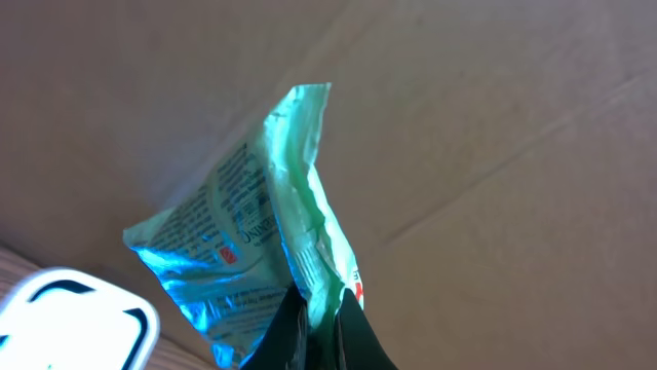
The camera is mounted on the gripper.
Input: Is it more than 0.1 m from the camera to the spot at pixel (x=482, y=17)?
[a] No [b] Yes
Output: [b]
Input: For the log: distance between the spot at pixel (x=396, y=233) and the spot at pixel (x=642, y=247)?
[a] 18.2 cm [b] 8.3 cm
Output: [a]
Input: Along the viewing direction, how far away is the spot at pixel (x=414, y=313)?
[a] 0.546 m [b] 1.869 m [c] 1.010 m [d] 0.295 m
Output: [d]
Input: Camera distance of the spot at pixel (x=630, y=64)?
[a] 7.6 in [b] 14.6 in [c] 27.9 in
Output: [a]
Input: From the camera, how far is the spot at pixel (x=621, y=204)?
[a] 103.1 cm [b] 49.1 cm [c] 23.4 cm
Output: [c]
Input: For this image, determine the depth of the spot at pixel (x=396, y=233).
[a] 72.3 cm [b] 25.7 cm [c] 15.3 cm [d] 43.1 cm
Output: [b]
